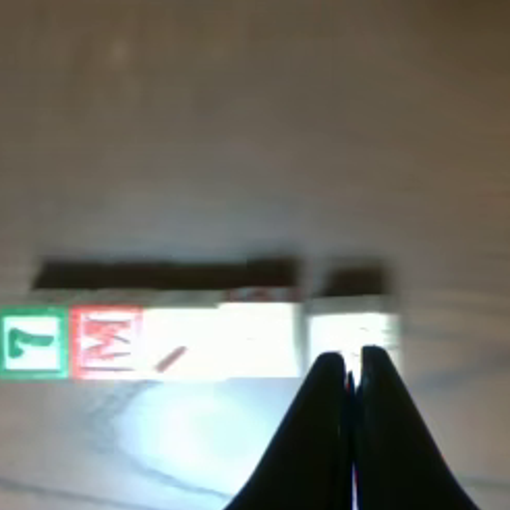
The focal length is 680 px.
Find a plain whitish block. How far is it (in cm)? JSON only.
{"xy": [260, 328], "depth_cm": 27.1}
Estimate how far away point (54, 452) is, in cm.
30.2
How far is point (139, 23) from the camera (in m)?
0.296
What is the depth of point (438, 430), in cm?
30.3
